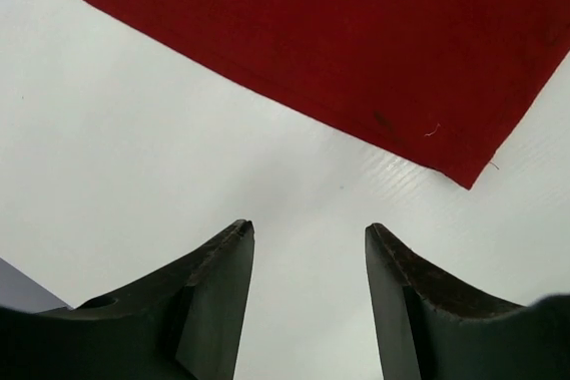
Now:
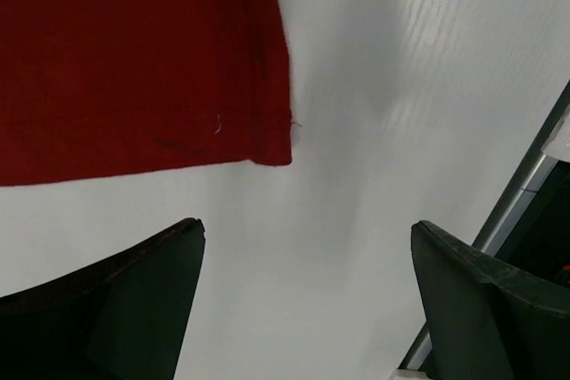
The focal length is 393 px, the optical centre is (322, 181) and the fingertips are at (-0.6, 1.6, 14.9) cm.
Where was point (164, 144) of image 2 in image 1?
[378, 120]
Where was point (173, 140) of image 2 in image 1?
[389, 121]
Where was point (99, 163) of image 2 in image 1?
[312, 102]
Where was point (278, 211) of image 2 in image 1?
[422, 220]
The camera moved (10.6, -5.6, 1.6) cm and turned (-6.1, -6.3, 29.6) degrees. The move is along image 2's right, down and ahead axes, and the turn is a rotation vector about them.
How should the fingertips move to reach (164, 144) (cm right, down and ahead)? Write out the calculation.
Match in image 1: (378, 120)
Lens distortion: small
Corrected for the turn = (378, 120) rotated by (6.1, 6.3, -29.6) degrees = (373, 45)
Shift in x = 373 - 164 = 209 px
Pixels from centre = 373 - 322 = 51 px
Depth = (focal length · move right - pixels from centre · move ahead) / shift = (393 · 10.6 - 51 · 1.6) / 209 = (4165.8 - 81.6) / 209 = 4084.2 / 209 = 19.5 cm
Right of the camera = (x - centre x) · depth / focal length = (164 - 322) · 19.5 / 393 = -7.8 cm
Down from the camera = (y - centre y) · depth / focal length = (144 - 181) · 19.5 / 393 = -1.8 cm
Offset = (right, down, depth) - fingertips = (-7.8, -1.8, 19.5) - (-0.6, 1.6, 14.9) = (-7.2, -3.4, 4.6) cm
Between the fingers? no
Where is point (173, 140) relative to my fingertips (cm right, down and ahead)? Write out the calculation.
Match in image 1: (389, 121)
Lens distortion: small
Corrected for the turn = (389, 121) rotated by (6.1, 6.3, -29.6) degrees = (383, 39)
Shift in x = 383 - 173 = 210 px
Pixels from centre = 383 - 322 = 61 px
Depth = (focal length · move right - pixels from centre · move ahead) / shift = (393 · 10.6 - 61 · 1.6) / 210 = (4165.8 - 97.6) / 210 = 4068.2 / 210 = 19.4 cm
Right of the camera = (x - centre x) · depth / focal length = (173 - 322) · 19.4 / 393 = -7.4 cm
Down from the camera = (y - centre y) · depth / focal length = (140 - 181) · 19.4 / 393 = -2.0 cm
Offset = (right, down, depth) - fingertips = (-7.4, -2.0, 19.4) - (-0.6, 1.6, 14.9) = (-6.8, -3.6, 4.5) cm
Between the fingers? no
